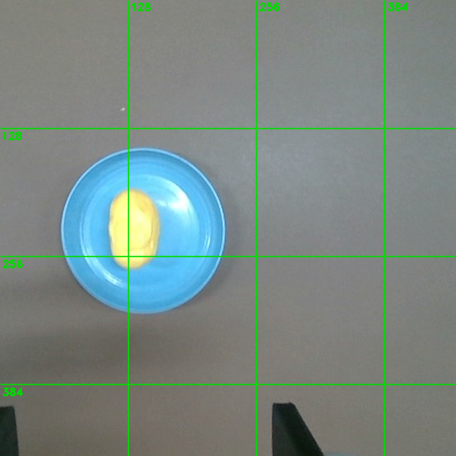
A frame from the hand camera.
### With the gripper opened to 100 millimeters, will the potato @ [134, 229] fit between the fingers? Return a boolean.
True

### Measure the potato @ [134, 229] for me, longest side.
92 millimeters.

